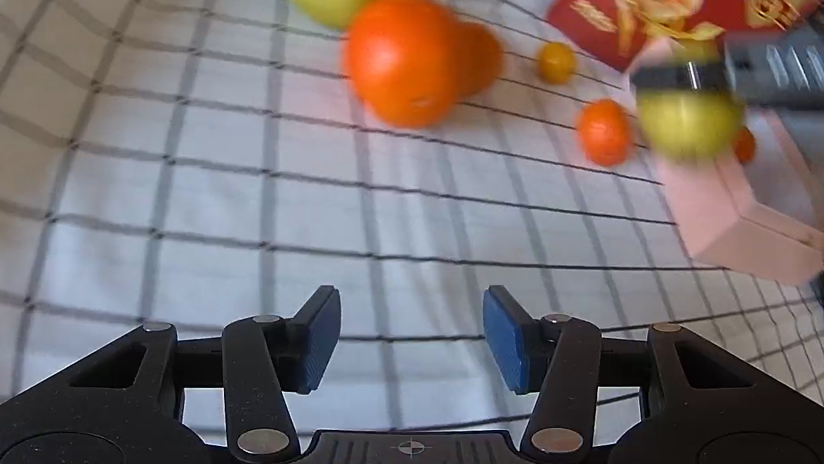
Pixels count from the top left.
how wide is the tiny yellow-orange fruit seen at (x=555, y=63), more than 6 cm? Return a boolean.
False
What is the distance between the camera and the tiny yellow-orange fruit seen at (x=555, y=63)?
37.3 cm.
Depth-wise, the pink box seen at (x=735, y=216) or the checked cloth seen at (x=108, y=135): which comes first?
The checked cloth.
